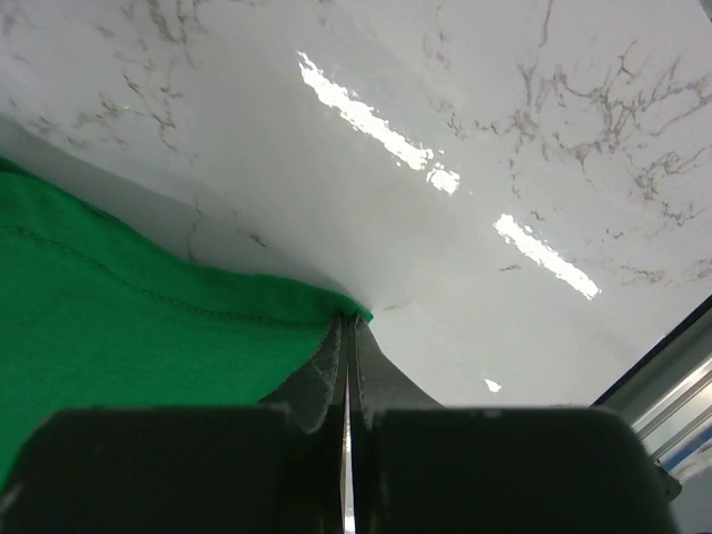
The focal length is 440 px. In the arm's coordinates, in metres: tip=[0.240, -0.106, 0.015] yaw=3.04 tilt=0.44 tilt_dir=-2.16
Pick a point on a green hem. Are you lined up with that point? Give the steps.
Green hem: pixel (167, 323)
Spot straight below the gripper: (344, 317)
Offset right in the image ~ -0.059 m
Offset up in the image ~ 0.007 m
Image right, in the arm's axes = (cos(yaw), sin(yaw)) = (cos(3.04), sin(3.04)) = (-0.995, 0.101)
Image up, in the arm's axes = (-sin(yaw), cos(yaw)) = (-0.101, -0.995)
Move = offset right * image right + offset up * image up = -0.059 * (-0.995, 0.101) + 0.007 * (-0.101, -0.995) = (0.058, -0.013) m
New position = tip + move = (0.240, -0.106) + (0.058, -0.013) = (0.298, -0.119) m
Distance to move = sqrt(0.058**2 + (-0.013)**2) = 0.059 m
Lined up (within 0.02 m)? 0.059 >= 0.02, so no
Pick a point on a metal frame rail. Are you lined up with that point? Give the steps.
Metal frame rail: pixel (668, 401)
Spot straight below the gripper: (344, 317)
Offset right in the image ~ 0.178 m
Offset up in the image ~ -0.085 m
Image right, in the arm's axes = (cos(yaw), sin(yaw)) = (cos(3.04), sin(3.04)) = (-0.995, 0.101)
Image up, in the arm's axes = (-sin(yaw), cos(yaw)) = (-0.101, -0.995)
Move = offset right * image right + offset up * image up = 0.178 * (-0.995, 0.101) + (-0.085) * (-0.101, -0.995) = (-0.169, 0.103) m
New position = tip + move = (0.240, -0.106) + (-0.169, 0.103) = (0.071, -0.003) m
Distance to move = sqrt((-0.169)**2 + 0.103**2) = 0.198 m
Lined up (within 0.02 m)? 0.198 >= 0.02, so no
